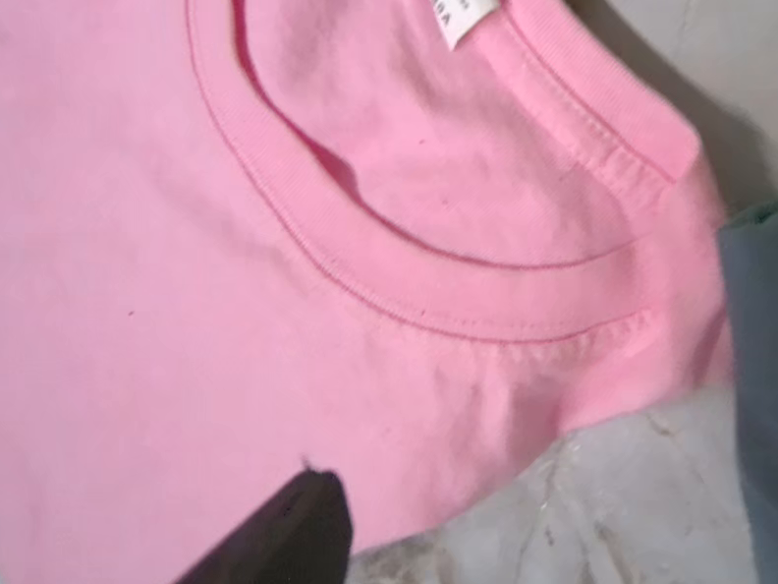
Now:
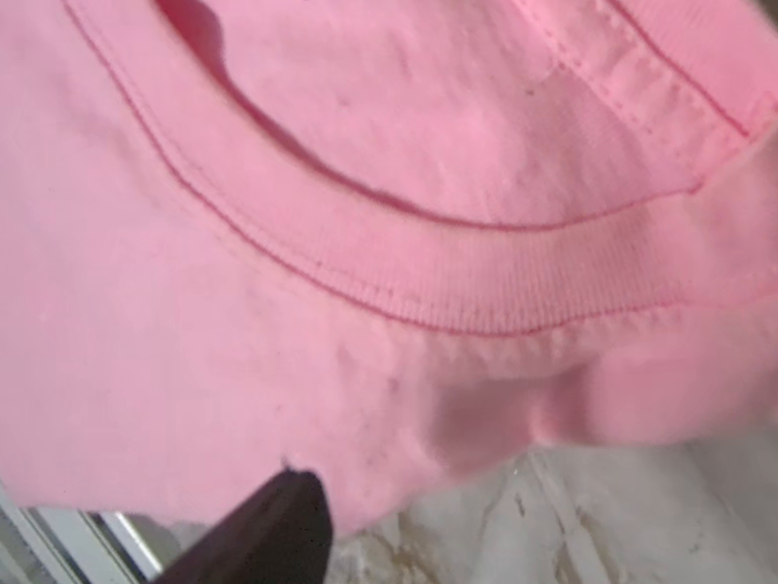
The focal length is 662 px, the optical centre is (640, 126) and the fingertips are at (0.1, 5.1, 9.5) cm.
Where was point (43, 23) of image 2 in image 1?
[217, 189]
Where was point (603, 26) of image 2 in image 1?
[600, 138]
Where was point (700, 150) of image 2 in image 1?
[658, 203]
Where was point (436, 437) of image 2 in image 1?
[504, 425]
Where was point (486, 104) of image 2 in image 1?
[535, 189]
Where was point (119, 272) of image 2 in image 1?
[254, 364]
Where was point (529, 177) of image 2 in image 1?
[562, 232]
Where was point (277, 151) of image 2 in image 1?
[396, 240]
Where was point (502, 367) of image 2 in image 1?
[549, 365]
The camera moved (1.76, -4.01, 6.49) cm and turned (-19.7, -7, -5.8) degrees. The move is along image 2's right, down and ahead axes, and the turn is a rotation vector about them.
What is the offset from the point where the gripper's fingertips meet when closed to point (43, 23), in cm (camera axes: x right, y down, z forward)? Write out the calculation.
Same point in image 1: (217, 189)
Lens distortion: small
Corrected for the turn = (217, 189) rotated by (19.7, 7, 5.8) degrees = (318, -77)
Parallax in x = 318 - 43 = 275 px
Pixels from centre = 318 - 640 = -322 px
Depth = (focal length * move right - pixels from centre * move ahead) / parallax = (662 * 1.76 - (-322) * 6.49) / 275 = (1165.12 - (-2089.78)) / 275 = 3254.9 / 275 = 11.8 cm
Right of the camera ~ -10.6 cm
Down from the camera ~ -1.7 cm
Offset = (right, down, depth) - fingertips = (-10.6, -1.7, 11.8) - (0.1, 5.1, 9.5) = (-10.7, -6.8, 2.3) cm
Between the fingers? no
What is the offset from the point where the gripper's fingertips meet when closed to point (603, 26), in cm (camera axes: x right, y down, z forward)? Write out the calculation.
Same point in image 1: (600, 138)
Lens distortion: small
Corrected for the turn = (600, 138) rotated by (19.7, 7, 5.8) degrees = (693, -98)
Parallax in y = -98 - 26 = -124 px
Pixels from centre = -98 - 126 = -224 px
Depth = (focal length * move down - pixels from centre * move ahead) / parallax = (662 * (-4.01) - (-224) * 6.49) / (-124) = (-2654.62 - (-1453.76)) / (-124) = -1200.86 / (-124) = 9.7 cm
Right of the camera = (x - centre x) * depth / focal length = (603 - 640) * 9.7 / 662 = -0.5 cm
Down from the camera = (y - centre y) * depth / focal length = (26 - 126) * 9.7 / 662 = -1.5 cm
Offset = (right, down, depth) - fingertips = (-0.5, -1.5, 9.7) - (0.1, 5.1, 9.5) = (-0.6, -6.6, 0.2) cm
Between the fingers? no
